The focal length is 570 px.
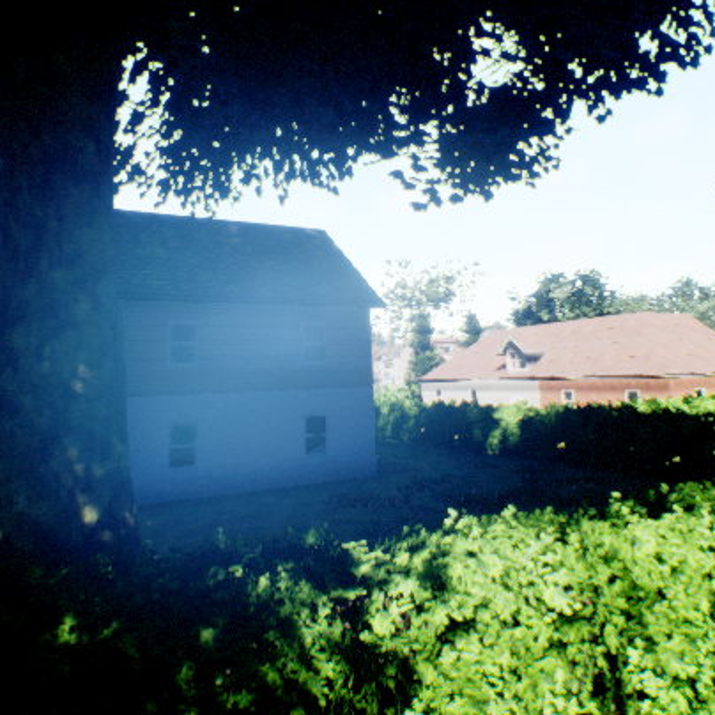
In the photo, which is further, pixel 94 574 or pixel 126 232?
pixel 126 232

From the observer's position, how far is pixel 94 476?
288 inches

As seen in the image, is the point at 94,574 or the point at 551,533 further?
the point at 551,533

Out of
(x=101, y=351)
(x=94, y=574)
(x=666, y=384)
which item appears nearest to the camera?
(x=94, y=574)

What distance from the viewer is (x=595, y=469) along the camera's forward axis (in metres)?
23.1

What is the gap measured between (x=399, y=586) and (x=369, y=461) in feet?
58.7

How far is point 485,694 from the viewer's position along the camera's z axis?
503 cm

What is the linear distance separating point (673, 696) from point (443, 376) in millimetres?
47644

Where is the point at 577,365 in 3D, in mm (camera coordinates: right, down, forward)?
(15507, 397, 40756)

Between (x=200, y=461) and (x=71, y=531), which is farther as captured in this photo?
(x=200, y=461)

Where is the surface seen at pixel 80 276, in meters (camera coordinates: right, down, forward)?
(-3.71, -1.09, 7.39)

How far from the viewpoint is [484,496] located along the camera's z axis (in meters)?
18.8

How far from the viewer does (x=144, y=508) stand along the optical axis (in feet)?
60.1

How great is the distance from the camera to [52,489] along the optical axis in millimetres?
7132

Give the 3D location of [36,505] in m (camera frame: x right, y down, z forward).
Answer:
(-3.93, 1.78, 7.02)

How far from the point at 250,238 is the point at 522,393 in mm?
27504

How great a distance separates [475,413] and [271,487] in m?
12.7

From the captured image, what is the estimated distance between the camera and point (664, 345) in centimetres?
3730

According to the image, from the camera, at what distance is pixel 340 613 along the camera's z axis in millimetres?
5378

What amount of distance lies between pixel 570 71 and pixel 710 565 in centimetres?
1002

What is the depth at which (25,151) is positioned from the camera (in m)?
7.13

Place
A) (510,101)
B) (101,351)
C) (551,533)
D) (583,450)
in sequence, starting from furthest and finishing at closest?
(583,450)
(510,101)
(101,351)
(551,533)

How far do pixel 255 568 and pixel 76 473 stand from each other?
2.99 metres
